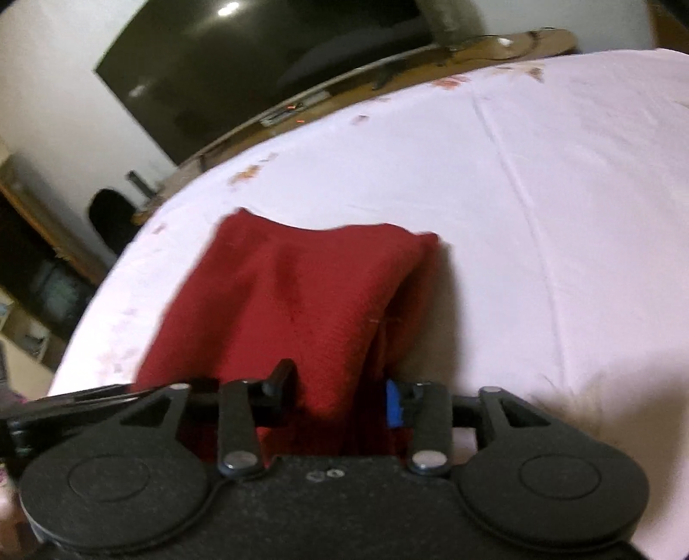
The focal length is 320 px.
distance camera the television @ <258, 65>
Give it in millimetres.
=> 814 millimetres
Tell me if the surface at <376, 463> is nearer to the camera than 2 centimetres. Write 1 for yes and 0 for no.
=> 0
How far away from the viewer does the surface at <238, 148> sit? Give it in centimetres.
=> 108.4 centimetres
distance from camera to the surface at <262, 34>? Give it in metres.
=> 0.720 metres
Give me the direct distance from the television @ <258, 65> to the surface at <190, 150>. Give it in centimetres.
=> 50.2 centimetres
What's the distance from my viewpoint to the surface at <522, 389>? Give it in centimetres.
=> 14.5 centimetres
